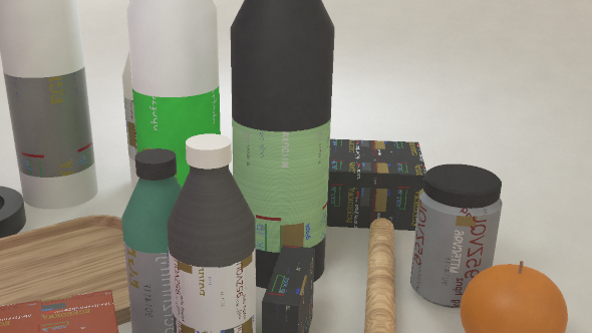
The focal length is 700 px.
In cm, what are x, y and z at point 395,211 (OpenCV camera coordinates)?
(10.6, 4.8, 74.9)

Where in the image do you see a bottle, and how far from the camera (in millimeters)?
(213,277), 460 millimeters

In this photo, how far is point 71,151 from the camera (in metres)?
0.770

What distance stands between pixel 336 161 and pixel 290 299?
0.278 metres

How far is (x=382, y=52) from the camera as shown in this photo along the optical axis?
1501mm

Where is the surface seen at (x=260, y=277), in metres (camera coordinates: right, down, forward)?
(-0.033, 0.102, 0.641)

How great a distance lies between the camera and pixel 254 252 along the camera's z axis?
481mm

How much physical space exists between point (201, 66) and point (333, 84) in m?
0.626

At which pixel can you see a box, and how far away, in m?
(287, 312), 0.503 m

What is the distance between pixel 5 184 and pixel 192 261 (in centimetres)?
48.9

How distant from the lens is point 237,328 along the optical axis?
1.586 feet

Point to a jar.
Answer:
(455, 231)

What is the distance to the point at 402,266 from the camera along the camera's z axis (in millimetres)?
688

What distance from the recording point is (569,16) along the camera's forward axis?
6.180 ft

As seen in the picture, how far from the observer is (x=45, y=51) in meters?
0.718

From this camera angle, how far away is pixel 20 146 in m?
0.764
